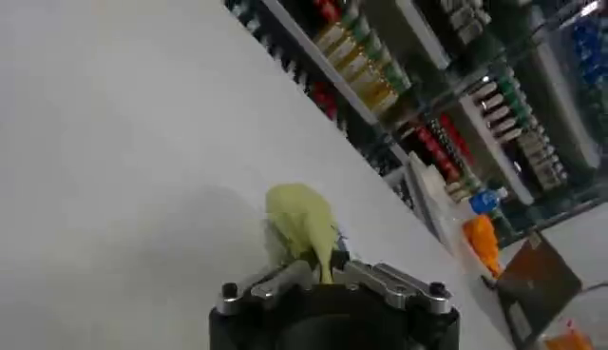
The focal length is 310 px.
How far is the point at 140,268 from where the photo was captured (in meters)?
0.175

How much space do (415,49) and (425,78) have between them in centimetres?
25.4

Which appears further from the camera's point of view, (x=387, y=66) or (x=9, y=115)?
(x=387, y=66)

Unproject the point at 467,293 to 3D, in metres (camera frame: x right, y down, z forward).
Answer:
(0.392, 0.275, 0.751)

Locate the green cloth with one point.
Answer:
[306,223]

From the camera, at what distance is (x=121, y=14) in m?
0.283

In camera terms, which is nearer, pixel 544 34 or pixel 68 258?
pixel 68 258

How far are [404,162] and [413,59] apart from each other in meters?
0.496

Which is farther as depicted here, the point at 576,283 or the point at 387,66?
the point at 387,66

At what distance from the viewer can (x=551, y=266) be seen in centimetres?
88.9

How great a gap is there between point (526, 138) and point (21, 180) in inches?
70.94

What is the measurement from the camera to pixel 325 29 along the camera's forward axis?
1188mm

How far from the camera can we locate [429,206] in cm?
103.5

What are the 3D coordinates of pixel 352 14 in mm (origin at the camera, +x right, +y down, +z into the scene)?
(177, -608, 1157)

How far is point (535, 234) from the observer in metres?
1.043

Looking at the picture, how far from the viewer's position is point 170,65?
301mm

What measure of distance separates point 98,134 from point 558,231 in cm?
328.0

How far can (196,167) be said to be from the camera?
0.254 m
